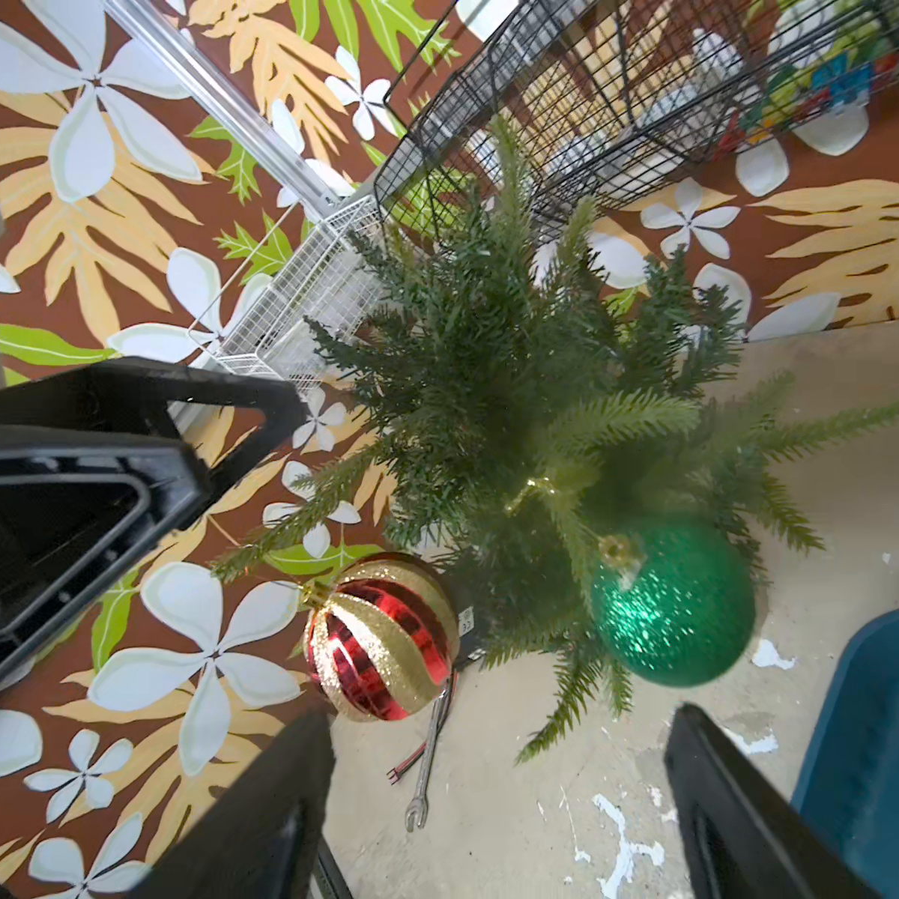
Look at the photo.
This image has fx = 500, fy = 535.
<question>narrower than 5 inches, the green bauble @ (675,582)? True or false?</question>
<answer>True</answer>
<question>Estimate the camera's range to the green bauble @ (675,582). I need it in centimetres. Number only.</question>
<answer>16.7</answer>
